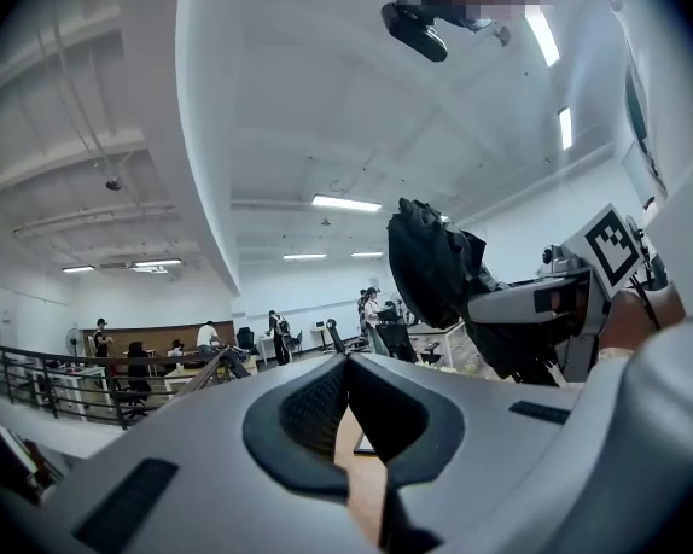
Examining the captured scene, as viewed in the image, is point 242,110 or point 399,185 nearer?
point 242,110

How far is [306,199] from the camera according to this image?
3674mm

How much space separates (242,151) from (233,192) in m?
1.00

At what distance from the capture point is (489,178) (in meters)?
3.75

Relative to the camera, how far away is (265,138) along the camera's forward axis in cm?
201.4

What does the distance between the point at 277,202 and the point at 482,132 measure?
422.7 cm

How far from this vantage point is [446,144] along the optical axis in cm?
269.8

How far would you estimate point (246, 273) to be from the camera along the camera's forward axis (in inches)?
210.72

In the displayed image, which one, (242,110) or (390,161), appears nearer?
(242,110)

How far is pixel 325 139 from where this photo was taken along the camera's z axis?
2.31 metres

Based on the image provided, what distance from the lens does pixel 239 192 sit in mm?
2921

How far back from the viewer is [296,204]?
349.0 cm

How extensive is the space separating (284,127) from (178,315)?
5693 mm

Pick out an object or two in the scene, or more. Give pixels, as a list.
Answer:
- umbrella (430, 264)

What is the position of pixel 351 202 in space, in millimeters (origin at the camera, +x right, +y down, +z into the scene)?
(92, -1200, 2774)

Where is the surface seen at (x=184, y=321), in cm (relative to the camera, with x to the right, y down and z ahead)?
(-476.7, 138.8, 422.6)

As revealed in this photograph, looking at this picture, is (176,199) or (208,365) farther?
(208,365)

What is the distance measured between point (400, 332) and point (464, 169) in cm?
408.0
